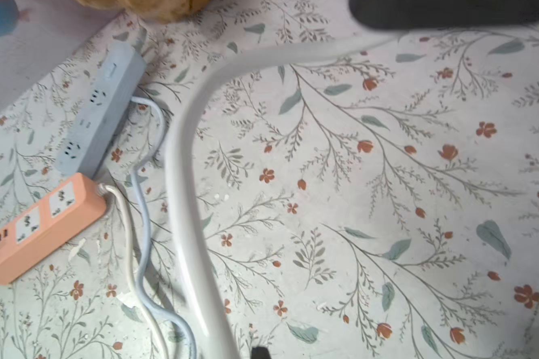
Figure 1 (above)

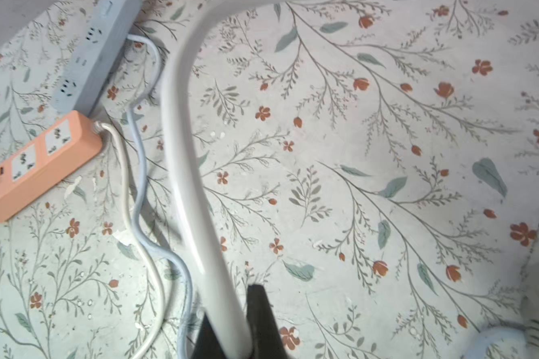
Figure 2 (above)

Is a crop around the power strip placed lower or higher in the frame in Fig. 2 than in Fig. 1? Higher
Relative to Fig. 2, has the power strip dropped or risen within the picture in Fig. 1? Dropped
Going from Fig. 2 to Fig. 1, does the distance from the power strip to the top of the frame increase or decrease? Increase
